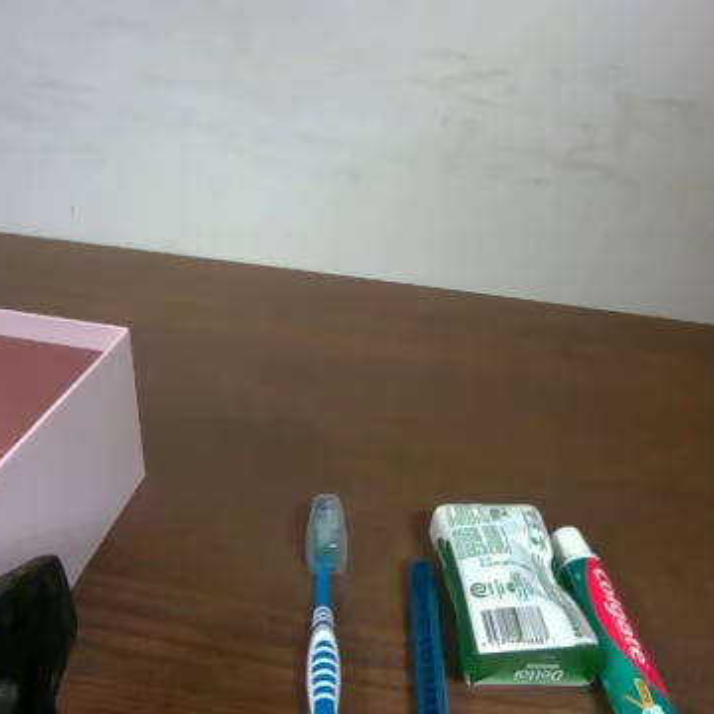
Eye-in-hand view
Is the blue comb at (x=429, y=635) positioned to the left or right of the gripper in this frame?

Right

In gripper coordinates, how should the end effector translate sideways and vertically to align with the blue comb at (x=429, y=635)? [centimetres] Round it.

Right: 2 centimetres; down: 15 centimetres

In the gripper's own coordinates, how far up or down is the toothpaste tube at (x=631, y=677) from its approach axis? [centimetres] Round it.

Down: 15 centimetres

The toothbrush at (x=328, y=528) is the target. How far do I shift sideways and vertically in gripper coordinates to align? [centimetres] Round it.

Left: 3 centimetres; down: 13 centimetres

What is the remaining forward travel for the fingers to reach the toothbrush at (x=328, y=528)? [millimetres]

172 millimetres

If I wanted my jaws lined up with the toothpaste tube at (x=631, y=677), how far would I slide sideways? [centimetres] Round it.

Right: 10 centimetres

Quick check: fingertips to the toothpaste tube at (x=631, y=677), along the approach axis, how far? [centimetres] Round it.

11 centimetres

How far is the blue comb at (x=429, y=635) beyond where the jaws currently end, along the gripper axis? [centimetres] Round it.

13 centimetres

